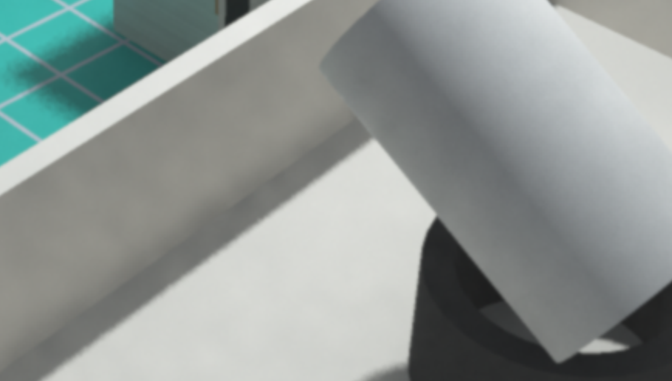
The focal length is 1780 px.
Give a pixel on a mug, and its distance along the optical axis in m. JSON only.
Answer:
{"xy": [522, 144], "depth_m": 0.497}

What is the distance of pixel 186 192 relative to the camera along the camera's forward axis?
0.629 metres

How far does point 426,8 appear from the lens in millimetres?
500

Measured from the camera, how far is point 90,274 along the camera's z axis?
0.604m

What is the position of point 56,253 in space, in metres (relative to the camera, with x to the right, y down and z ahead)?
(-0.091, 0.021, 0.582)

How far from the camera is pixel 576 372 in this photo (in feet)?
1.751

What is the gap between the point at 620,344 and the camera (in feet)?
2.013

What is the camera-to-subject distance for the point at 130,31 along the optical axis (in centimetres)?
73.7

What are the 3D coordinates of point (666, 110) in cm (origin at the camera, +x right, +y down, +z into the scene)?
(13.4, -3.2, 72.1)

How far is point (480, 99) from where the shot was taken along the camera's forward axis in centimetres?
49.8

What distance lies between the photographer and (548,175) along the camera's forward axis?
49.6 centimetres
